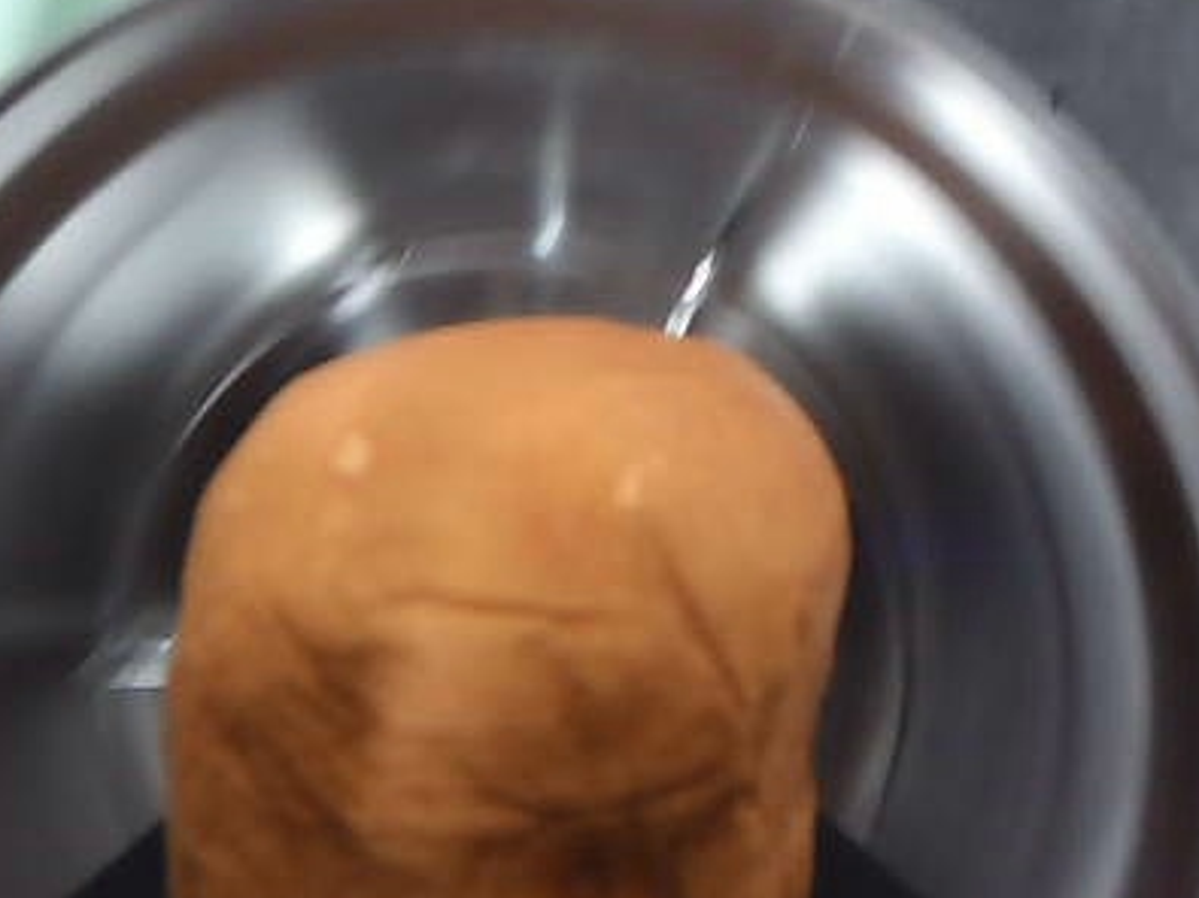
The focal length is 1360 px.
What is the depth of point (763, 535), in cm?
8.8
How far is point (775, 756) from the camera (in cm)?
8.6
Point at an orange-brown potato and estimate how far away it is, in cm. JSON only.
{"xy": [520, 565], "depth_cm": 8.9}
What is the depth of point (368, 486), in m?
0.094
